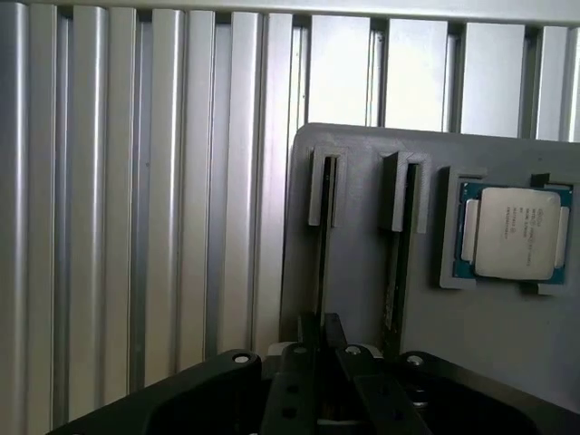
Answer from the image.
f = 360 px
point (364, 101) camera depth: 18.2 centimeters
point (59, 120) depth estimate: 18.3 centimeters
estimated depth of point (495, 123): 18.2 centimeters
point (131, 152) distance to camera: 18.3 centimeters
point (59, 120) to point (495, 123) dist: 22.5 centimeters
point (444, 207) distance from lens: 16.8 centimeters
